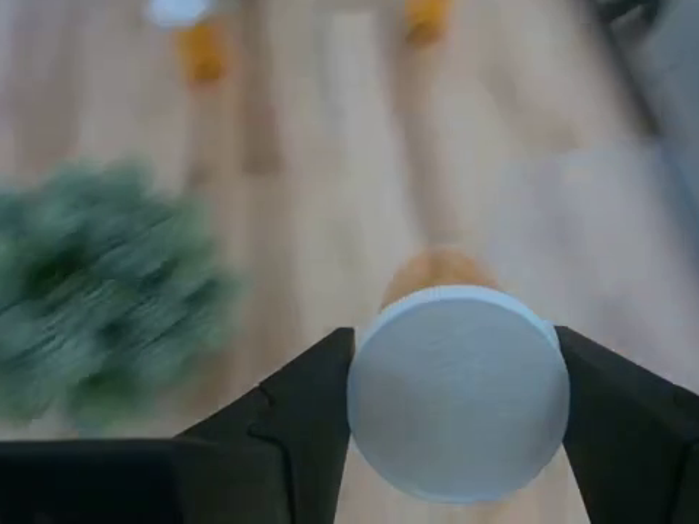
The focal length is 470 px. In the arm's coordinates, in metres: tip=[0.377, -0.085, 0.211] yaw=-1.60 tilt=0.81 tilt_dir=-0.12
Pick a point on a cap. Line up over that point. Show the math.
Cap: pixel (459, 393)
Going straight down, the gripper lands at: (451, 344)
Gap right in the image ≈ -0.001 m
Gap up in the image ≈ -0.013 m
Image right, in the arm's axes = (cos(yaw), sin(yaw)) = (cos(-1.60), sin(-1.60)) = (-0.029, -1.000)
Image up, in the arm's axes = (-sin(yaw), cos(yaw)) = (1.000, -0.029)
Move = gap right × image right + gap up × image up = -0.001 × (-0.029, -1.000) + (-0.013) × (1.000, -0.029) = (-0.013, 0.001) m
New position = tip + move = (0.377, -0.085) + (-0.013, 0.001) = (0.364, -0.084) m
Distance to move = √((-0.013)² + 0.001²) = 0.013 m
Lined up before the move (within 0.02 m)? 0.013 < 0.02, so yes
